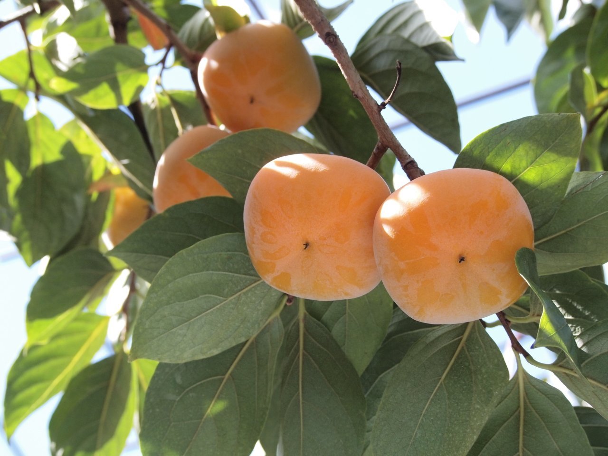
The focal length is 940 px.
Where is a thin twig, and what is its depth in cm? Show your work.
Pixel: (30, 60)
Opposite edges: (22, 17), (39, 101)
Apparent size = √((39 − 22)² + (101 − 17)²) = 86 px
Actual size ≈ 6.3 cm
Distance = focal length × actual size / apparent size = 940 × 6.3 / 86 = 68.9 cm
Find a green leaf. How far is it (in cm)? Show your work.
Pixel: (49, 193)
Opposite edges: (39, 259), (50, 120)
Apparent size = √((50 − 39)² + (259 − 120)²) = 139 px
Actual size ≈ 10.6 cm
Distance = focal length × actual size / apparent size = 940 × 10.6 / 139 = 71.7 cm
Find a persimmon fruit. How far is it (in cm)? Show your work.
Pixel: (452, 244)
Opposite edges: (394, 300), (514, 187)
Apparent size = √((514 − 394)² + (300 − 187)²) = 165 px
Actual size ≈ 6.8 cm
Distance = focal length × actual size / apparent size = 940 × 6.8 / 165 = 38.7 cm
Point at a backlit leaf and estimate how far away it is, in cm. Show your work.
Pixel: (202, 303)
Opposite edges: (130, 355), (252, 266)
Apparent size = √((252 − 130)² + (355 − 266)²) = 151 px
Actual size ≈ 7.1 cm
Distance = focal length × actual size / apparent size = 940 × 7.1 / 151 = 44.2 cm
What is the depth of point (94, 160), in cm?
78.7
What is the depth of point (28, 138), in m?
0.718
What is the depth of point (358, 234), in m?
0.410
